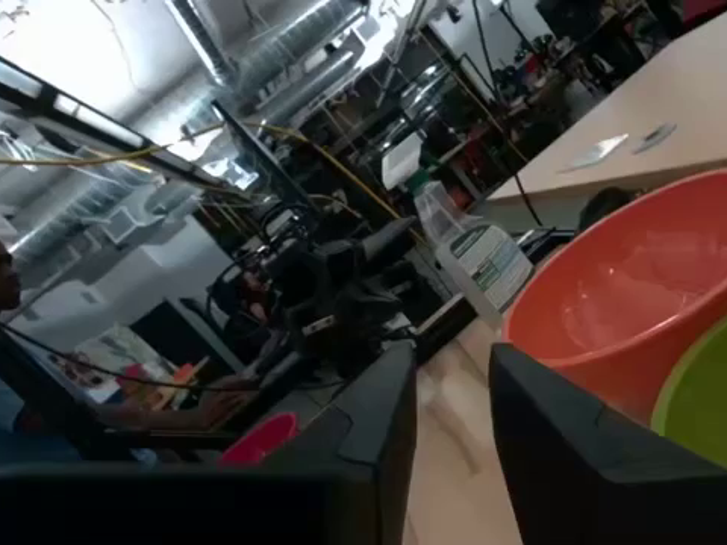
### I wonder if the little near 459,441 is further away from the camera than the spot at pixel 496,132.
No

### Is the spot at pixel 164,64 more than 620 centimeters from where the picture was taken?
No

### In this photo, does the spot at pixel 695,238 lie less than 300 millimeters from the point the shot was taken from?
No

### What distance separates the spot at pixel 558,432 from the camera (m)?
0.068

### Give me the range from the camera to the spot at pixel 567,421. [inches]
2.7

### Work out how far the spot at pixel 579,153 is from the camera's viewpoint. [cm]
100.8

